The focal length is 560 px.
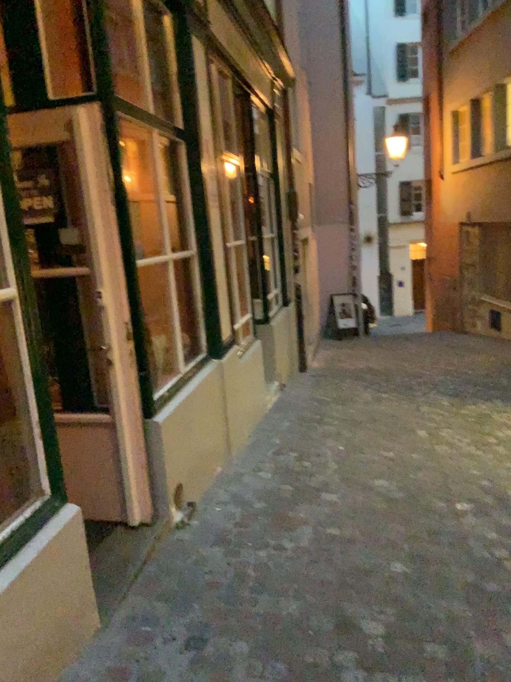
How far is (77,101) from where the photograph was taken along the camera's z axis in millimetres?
2498

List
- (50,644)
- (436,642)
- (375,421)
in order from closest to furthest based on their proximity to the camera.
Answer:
(50,644)
(436,642)
(375,421)

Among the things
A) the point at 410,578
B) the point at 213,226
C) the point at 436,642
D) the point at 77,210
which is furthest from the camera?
the point at 213,226

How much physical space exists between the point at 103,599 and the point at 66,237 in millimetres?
1681

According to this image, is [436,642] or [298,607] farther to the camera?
[298,607]

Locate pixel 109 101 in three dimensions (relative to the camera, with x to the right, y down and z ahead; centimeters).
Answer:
(-66, -106, 256)

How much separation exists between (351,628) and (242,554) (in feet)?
2.40

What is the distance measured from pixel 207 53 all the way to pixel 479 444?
3.52 metres

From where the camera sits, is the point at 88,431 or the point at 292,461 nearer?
the point at 88,431

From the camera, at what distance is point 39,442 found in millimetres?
1990

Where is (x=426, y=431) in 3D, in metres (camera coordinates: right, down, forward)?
(1.43, 0.82, 4.67)

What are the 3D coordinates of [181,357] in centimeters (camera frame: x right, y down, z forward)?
(-51, 16, 386)

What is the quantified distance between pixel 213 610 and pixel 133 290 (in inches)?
58.5

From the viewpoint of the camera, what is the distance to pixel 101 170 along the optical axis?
2557 mm

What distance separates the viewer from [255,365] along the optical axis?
489 centimetres

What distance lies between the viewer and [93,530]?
9.46 feet

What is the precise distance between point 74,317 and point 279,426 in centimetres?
249

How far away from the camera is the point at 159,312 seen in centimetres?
389

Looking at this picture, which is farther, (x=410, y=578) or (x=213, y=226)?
(x=213, y=226)

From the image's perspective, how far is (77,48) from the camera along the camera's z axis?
2.63 m

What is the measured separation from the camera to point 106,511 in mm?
2953

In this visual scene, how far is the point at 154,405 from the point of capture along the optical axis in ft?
10.1

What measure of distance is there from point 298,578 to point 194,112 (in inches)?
115
